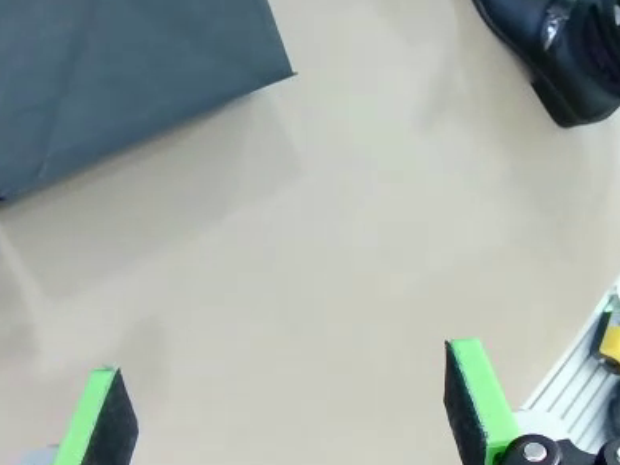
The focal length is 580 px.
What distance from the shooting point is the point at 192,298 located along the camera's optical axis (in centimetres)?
39.8

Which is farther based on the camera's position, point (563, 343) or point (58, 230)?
point (563, 343)

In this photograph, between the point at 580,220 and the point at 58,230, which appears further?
the point at 580,220

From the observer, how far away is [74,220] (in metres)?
0.366

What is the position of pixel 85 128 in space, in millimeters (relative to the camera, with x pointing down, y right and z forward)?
(-60, -130, 315)

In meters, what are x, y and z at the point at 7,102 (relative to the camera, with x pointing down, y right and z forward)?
(-0.072, -0.169, 0.288)

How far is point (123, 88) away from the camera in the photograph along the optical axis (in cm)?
32.6

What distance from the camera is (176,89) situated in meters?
0.345

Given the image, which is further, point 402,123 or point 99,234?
point 402,123

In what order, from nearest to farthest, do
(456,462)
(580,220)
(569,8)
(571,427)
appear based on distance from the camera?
(456,462), (569,8), (580,220), (571,427)

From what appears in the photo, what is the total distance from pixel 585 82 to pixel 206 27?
40.6 cm

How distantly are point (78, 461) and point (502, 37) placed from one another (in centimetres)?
60.1

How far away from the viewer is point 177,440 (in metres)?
0.378

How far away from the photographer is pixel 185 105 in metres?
0.349

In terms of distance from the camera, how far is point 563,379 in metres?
0.757

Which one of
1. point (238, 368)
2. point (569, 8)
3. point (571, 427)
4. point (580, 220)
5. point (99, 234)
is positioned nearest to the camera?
point (99, 234)

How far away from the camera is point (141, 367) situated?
0.374 metres

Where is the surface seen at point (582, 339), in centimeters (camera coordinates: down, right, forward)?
(16.2, 40.6, 78.8)

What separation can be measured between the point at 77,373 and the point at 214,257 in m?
0.127

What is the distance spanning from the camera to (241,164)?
0.428m

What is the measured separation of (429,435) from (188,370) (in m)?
0.223

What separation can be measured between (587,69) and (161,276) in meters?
0.468

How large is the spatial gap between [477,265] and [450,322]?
0.064m
